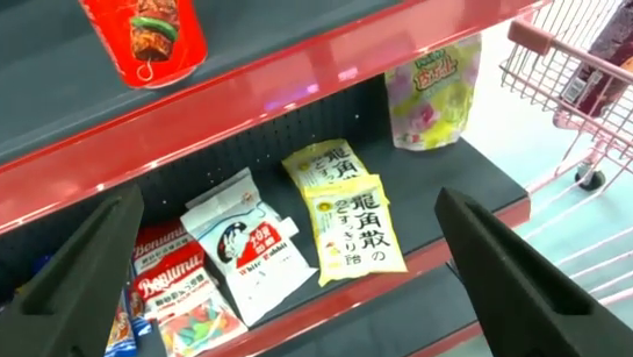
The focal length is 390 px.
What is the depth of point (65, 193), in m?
0.260
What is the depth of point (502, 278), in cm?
9.7
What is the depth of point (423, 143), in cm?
71.1
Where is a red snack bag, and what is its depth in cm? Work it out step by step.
Location: (149, 29)
Endpoints: (105, 44), (204, 44)
Apparent size = 204 - 105 = 99 px
Physical size ≈ 6.4 cm
Distance from the camera = focal length · physical size / apparent size = 390 · 6.4 / 99 = 25.2 cm
